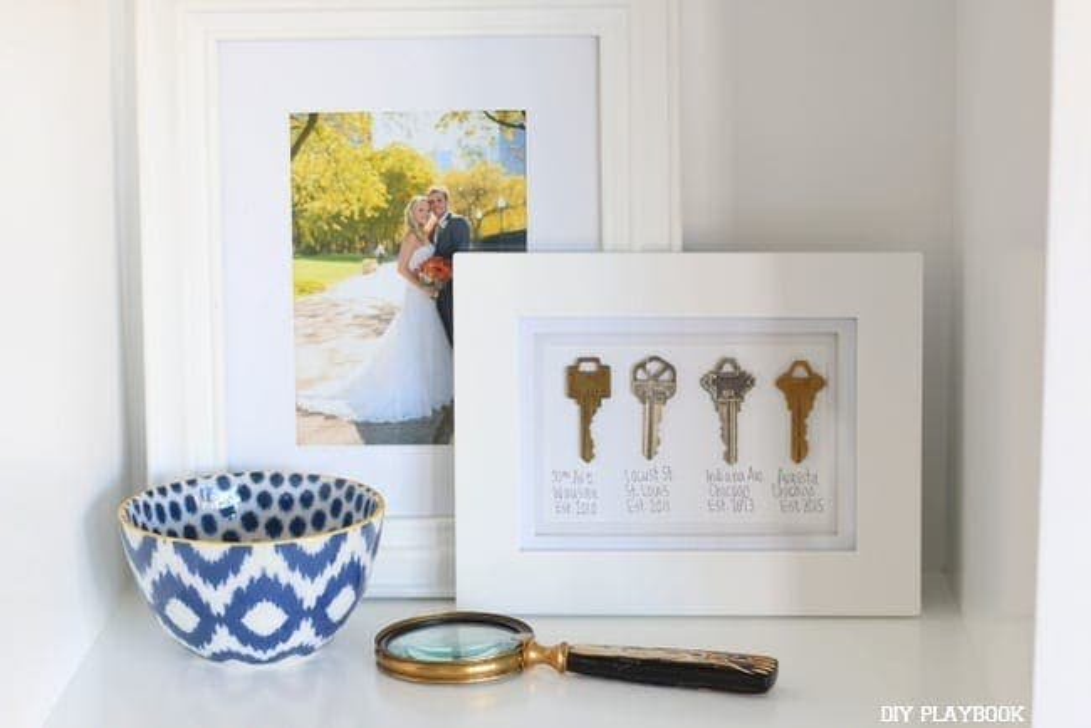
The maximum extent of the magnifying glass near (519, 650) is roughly 0.19 m.
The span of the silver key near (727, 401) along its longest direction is 0.06 m.
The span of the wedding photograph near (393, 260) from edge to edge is 0.12 m.
